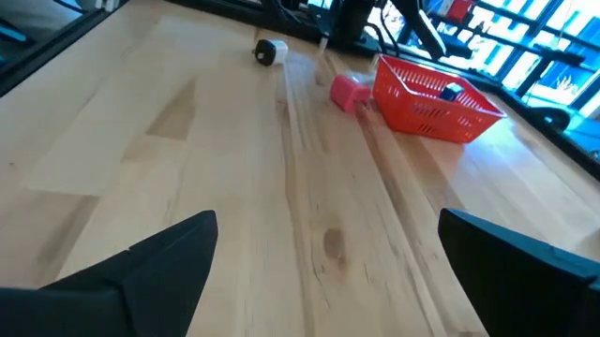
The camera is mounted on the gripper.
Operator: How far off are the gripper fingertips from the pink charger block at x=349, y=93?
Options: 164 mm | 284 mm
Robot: 284 mm
